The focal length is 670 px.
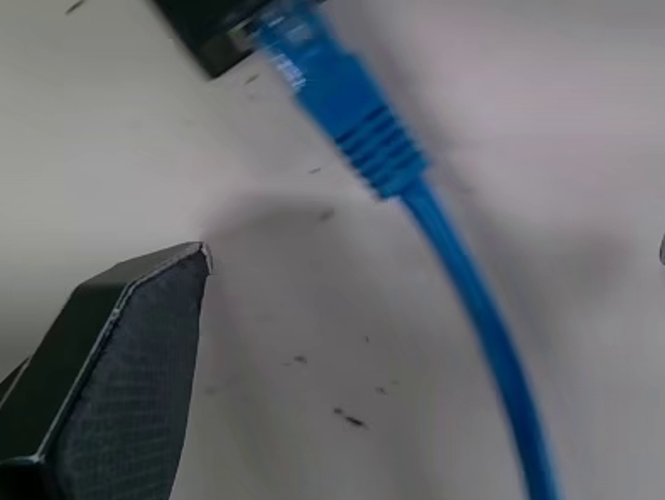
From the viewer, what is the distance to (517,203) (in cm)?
10.2

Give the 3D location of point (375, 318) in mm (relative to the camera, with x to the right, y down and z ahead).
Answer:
(7, 10, 103)

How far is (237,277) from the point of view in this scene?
0.10 metres

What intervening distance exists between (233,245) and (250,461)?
33mm

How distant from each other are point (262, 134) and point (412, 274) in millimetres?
32

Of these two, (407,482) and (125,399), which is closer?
(125,399)

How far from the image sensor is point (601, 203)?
0.10 metres

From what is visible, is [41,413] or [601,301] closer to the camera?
[41,413]

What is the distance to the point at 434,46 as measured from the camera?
103mm

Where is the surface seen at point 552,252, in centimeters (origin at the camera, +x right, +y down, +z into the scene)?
(3.4, 0.0, 10.1)

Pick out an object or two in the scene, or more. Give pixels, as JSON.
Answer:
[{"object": "blue Ethernet cable", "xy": [431, 228]}]

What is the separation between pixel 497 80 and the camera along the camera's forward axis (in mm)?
103

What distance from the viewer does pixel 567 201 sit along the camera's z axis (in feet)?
0.33

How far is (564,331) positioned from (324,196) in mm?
42

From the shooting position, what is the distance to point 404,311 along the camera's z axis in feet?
0.34

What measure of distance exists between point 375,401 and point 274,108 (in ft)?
0.16

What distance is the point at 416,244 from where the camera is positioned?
10.3 cm
